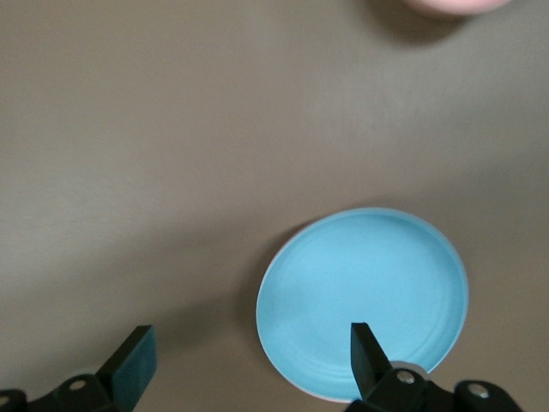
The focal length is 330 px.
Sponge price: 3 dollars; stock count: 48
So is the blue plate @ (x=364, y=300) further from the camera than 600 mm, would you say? No.
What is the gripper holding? Nothing
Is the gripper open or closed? Open
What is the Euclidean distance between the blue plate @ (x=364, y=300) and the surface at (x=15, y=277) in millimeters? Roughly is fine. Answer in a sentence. Taking depth into account, the blue plate @ (x=364, y=300) and the surface at (x=15, y=277) are 372 mm apart.
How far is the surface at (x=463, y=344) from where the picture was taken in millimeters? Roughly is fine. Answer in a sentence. The depth of the surface at (x=463, y=344) is 360 mm.
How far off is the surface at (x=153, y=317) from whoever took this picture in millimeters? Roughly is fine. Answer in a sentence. From the viewpoint of this photo, the surface at (x=153, y=317) is 357 mm away.
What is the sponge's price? 3 dollars
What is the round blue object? A plate
